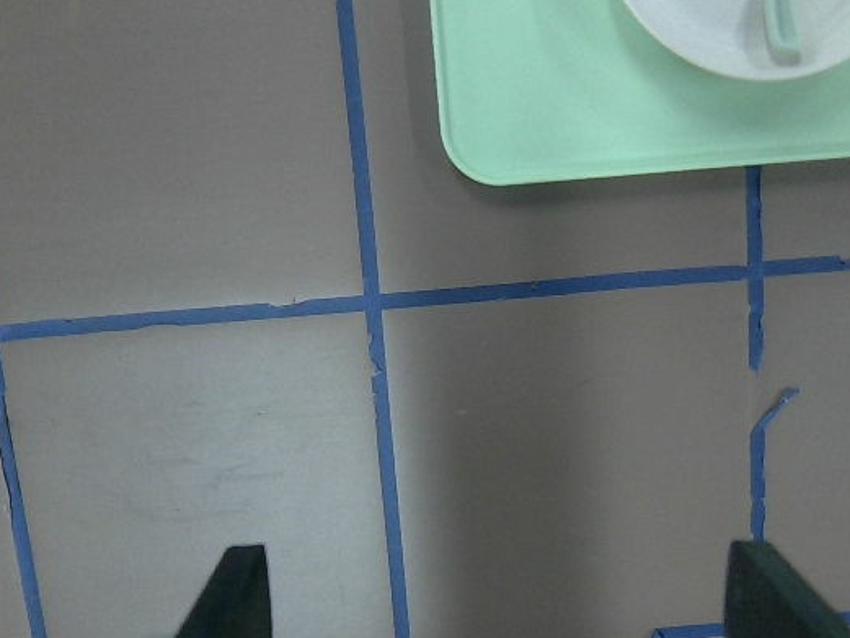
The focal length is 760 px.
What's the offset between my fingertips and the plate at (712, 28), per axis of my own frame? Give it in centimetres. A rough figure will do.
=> 14 right / 18 up / 33 forward
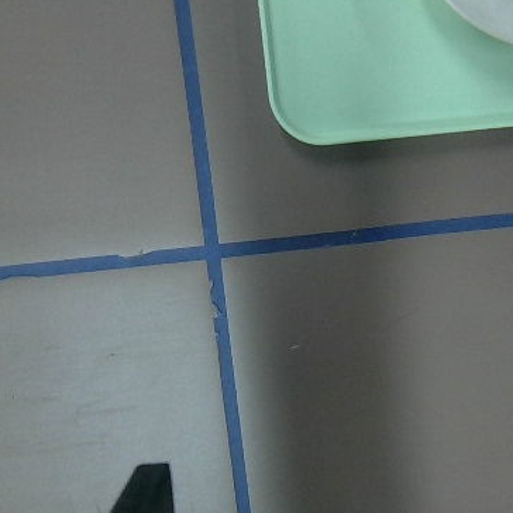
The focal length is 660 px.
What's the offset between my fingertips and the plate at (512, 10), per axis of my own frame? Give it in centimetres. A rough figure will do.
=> 11 right / 18 up / 32 forward
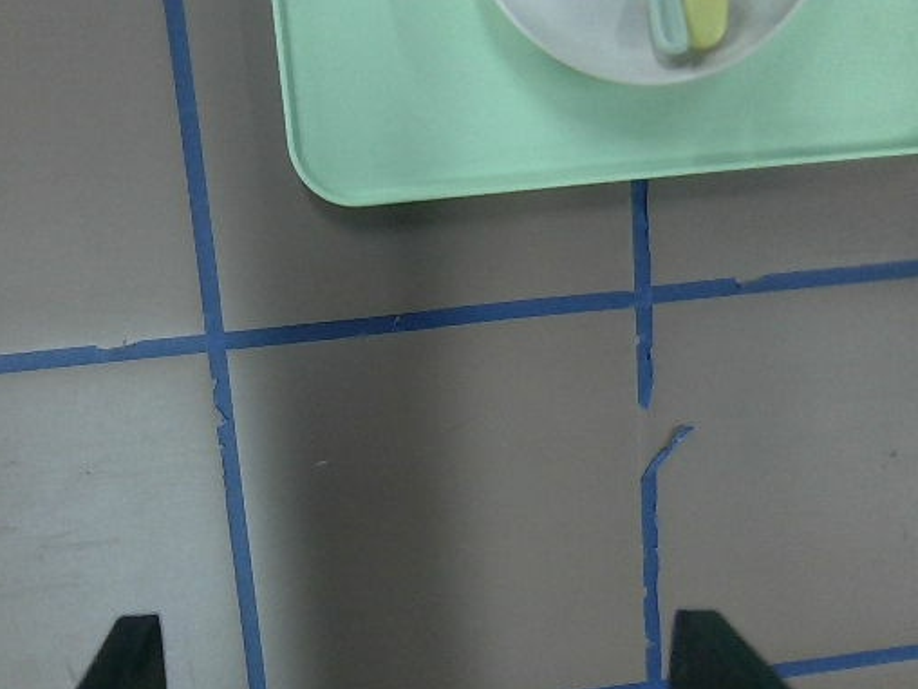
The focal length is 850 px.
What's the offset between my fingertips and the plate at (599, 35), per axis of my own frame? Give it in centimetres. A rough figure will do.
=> 11 right / 18 up / 33 forward
